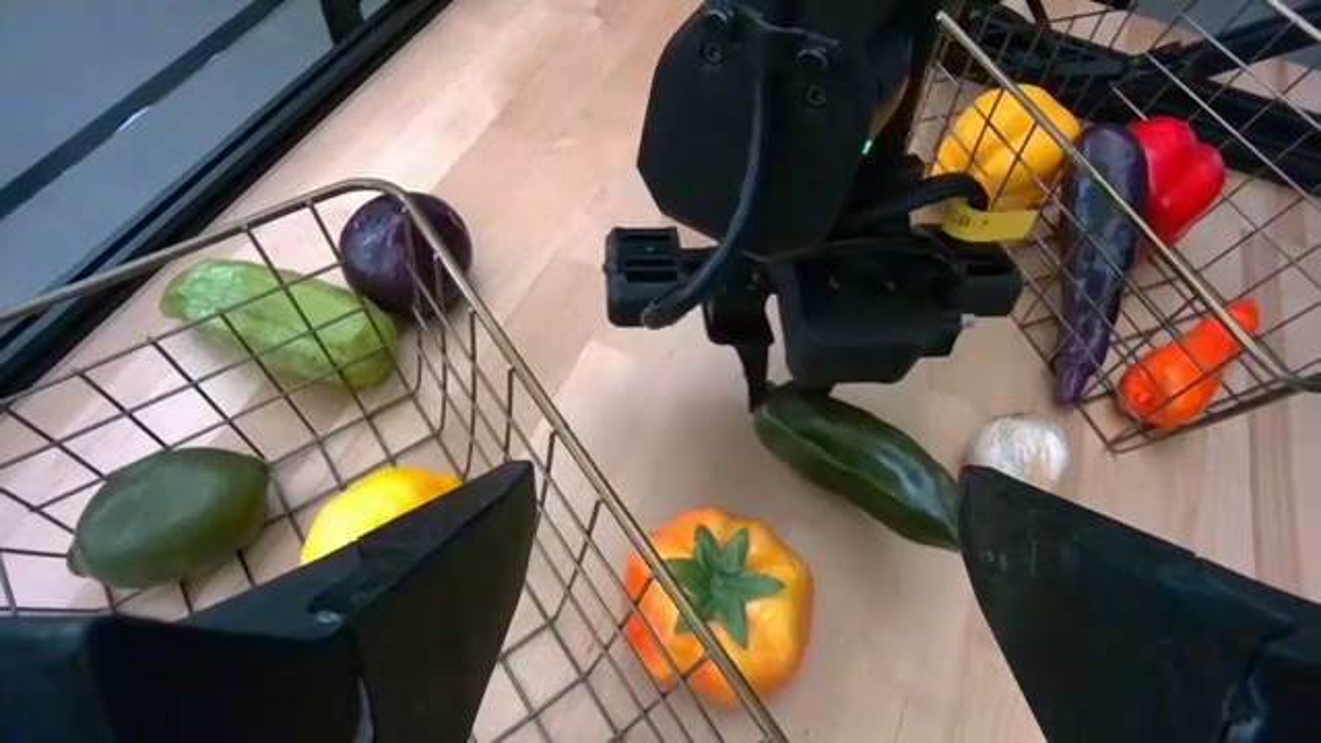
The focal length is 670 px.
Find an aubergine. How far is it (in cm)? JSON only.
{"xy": [1103, 236], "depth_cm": 39.5}
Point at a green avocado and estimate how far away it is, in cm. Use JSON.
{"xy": [176, 508], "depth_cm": 27.5}
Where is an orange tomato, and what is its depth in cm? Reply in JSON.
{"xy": [746, 578], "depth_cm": 27.3}
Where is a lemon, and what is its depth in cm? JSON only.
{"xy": [397, 488], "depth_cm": 26.1}
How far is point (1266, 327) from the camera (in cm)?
45.5
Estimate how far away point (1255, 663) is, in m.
0.061
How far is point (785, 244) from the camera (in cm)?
19.8
